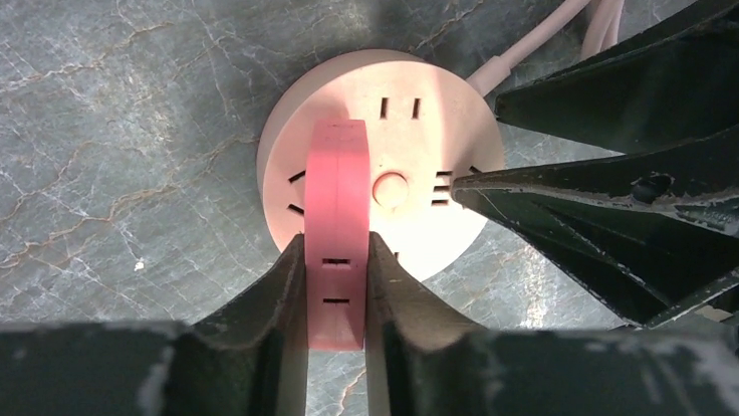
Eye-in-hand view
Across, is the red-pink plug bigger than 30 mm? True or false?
false
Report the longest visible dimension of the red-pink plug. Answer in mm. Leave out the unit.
66
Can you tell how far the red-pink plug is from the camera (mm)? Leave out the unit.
107
